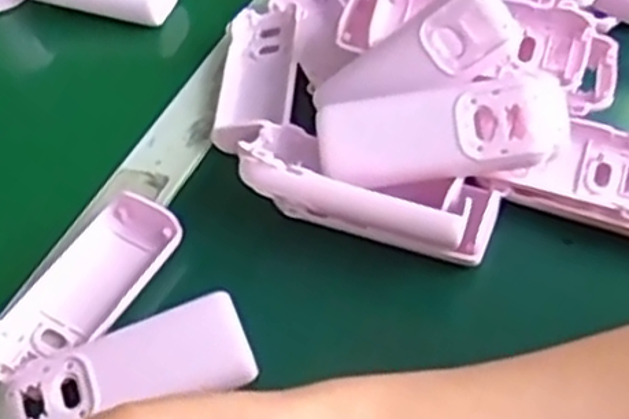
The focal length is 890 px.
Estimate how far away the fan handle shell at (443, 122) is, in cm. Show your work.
Edges: (320, 157), (568, 111)
True size ≈ 12.0 cm
Size in pixels = √((568 - 320)² + (157 - 111)²) = 252 px
Depth = focal length · true size / size in pixels = 890 · 12.0 / 252 = 42.4 cm
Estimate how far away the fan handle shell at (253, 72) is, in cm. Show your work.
Edges: (256, 10), (230, 155)
True size ≈ 8.5 cm
Size in pixels = √((256 - 230)² + (155 - 10)²) = 147 px
Depth = focal length · true size / size in pixels = 890 · 8.5 / 147 = 51.5 cm
